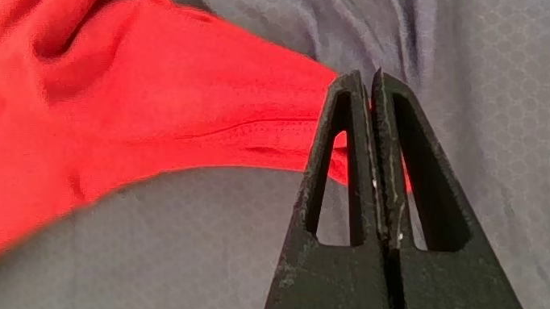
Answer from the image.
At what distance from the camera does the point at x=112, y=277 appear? Depth: 13.4 inches.
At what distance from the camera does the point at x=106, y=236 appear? Depth: 13.4 inches.
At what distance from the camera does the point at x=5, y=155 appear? Depth: 13.3 inches.
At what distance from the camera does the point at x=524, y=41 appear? Depth: 9.7 inches.
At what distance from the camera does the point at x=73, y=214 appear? Depth: 13.5 inches.
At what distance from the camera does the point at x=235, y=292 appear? Depth: 12.3 inches.
